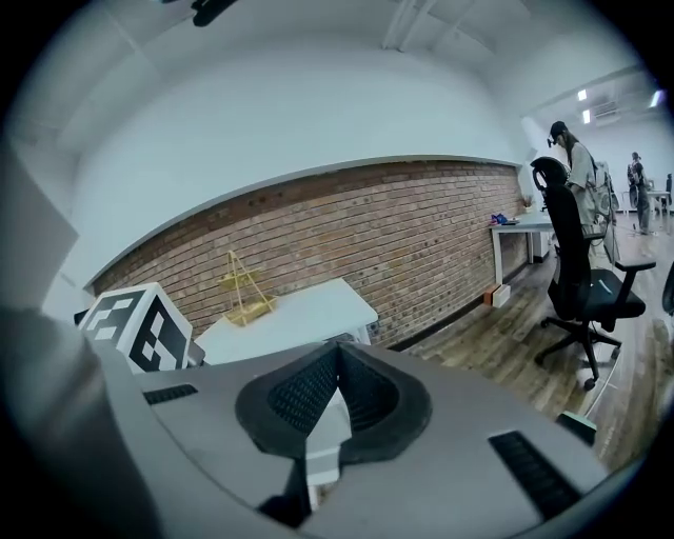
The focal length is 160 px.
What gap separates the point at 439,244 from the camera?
45.76 inches

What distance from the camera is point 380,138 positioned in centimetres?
87.3

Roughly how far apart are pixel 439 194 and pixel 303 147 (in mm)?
1092

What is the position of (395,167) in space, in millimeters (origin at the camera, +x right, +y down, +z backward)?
(425, -721, -1041)

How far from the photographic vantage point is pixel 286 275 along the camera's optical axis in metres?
0.99

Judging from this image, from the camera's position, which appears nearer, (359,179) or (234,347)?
(234,347)

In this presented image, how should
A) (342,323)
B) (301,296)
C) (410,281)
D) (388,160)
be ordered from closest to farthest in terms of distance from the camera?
(342,323) < (301,296) < (388,160) < (410,281)

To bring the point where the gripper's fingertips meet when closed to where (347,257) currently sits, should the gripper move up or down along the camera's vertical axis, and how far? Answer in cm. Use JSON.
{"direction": "up", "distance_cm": 10.3}

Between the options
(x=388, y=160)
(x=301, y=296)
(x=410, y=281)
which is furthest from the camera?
(x=410, y=281)

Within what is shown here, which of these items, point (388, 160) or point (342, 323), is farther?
point (388, 160)

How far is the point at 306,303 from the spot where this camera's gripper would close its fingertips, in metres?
0.65

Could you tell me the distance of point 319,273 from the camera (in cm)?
102.2

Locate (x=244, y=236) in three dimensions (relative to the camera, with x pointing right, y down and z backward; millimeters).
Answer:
(-595, -183, -925)

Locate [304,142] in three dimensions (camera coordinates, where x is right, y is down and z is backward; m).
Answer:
(-0.198, -0.730, -0.805)

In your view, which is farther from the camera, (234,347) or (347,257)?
(347,257)

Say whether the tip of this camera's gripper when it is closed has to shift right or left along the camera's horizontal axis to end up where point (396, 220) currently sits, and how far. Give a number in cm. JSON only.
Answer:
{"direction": "right", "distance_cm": 42.3}

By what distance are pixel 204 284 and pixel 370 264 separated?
1152 millimetres

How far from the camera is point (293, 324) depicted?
21.40 inches

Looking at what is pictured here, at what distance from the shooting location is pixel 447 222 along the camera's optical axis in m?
1.16

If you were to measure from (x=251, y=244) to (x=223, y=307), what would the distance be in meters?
0.48

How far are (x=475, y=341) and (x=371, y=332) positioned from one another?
0.85m

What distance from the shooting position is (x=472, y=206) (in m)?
1.20

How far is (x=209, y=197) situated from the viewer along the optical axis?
74.6cm

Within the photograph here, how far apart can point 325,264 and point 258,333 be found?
23.36 inches

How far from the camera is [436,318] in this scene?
48.43 inches

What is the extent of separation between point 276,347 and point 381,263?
0.86 m

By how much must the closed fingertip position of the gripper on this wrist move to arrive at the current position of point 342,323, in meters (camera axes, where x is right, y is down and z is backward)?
(0.021, 0.122, -0.352)
